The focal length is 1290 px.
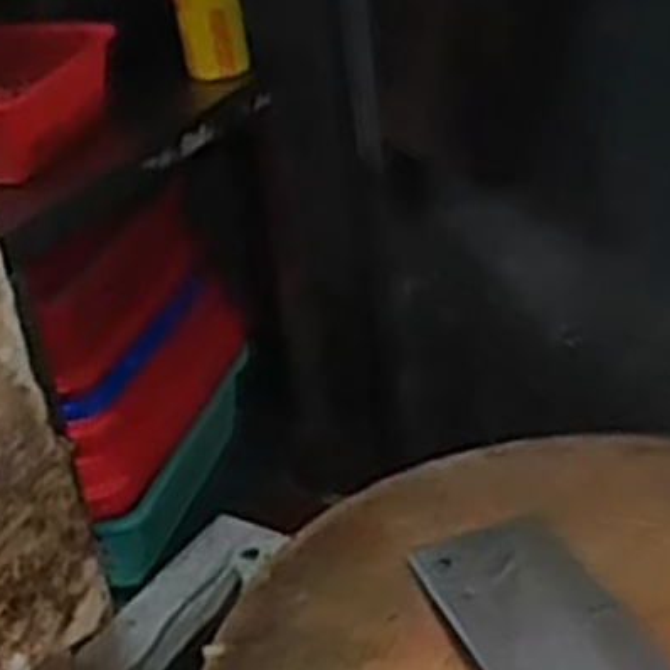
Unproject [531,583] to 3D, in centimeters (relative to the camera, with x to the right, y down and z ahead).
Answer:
(11.1, 14.0, 72.2)

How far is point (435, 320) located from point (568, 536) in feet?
4.527

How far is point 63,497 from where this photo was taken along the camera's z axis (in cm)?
87.6

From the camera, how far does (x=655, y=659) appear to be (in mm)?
668

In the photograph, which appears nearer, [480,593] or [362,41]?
[480,593]

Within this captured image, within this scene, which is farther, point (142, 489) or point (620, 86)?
point (142, 489)

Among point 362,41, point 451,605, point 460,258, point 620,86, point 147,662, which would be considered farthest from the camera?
point 460,258

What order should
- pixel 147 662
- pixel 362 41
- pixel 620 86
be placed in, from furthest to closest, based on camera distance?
1. pixel 362 41
2. pixel 620 86
3. pixel 147 662

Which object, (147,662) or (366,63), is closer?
(147,662)

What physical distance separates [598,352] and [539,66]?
17.24 inches

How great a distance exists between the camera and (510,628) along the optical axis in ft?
2.302

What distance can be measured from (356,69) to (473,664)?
1316mm

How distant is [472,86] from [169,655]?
43.51 inches

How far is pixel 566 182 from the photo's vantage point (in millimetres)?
1792

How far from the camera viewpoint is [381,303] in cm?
209.4

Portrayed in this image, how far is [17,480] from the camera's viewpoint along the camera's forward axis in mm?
845

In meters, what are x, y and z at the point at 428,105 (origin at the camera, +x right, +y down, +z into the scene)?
(0.133, -0.327, 1.823)

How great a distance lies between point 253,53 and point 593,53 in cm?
52.2

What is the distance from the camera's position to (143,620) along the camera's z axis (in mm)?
942

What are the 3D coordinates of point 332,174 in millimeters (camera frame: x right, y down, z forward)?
(-3, -266, 2130)

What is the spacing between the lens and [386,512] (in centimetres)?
79.3

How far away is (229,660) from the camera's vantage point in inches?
28.02

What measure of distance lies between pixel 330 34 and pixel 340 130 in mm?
187
